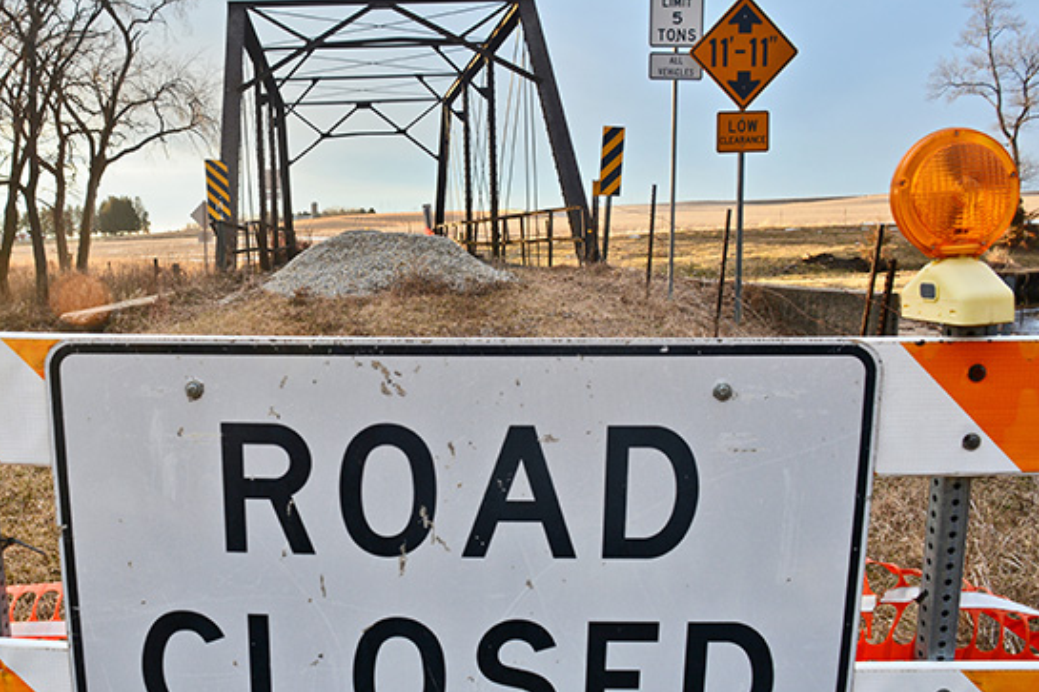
The z-distance from the camera to the amber light lens near <954, 193> is 1.33 m.
The spot at <426, 671> lies at roughly 1.39 m from the camera.
The spot at <90, 570> sits 1.41 m from the camera.
